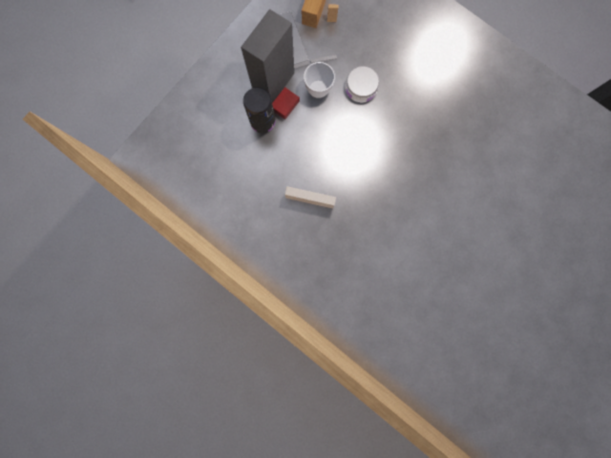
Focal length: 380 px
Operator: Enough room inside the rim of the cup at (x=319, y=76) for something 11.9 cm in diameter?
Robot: No
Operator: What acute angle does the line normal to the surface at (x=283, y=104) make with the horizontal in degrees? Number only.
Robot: 90
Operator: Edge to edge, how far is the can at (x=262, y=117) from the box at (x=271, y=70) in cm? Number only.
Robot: 1.7
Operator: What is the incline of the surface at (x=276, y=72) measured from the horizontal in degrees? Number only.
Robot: 90
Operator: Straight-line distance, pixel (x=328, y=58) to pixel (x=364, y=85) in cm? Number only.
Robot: 12.7
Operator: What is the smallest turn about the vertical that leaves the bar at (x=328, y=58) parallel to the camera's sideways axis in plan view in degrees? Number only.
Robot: 10
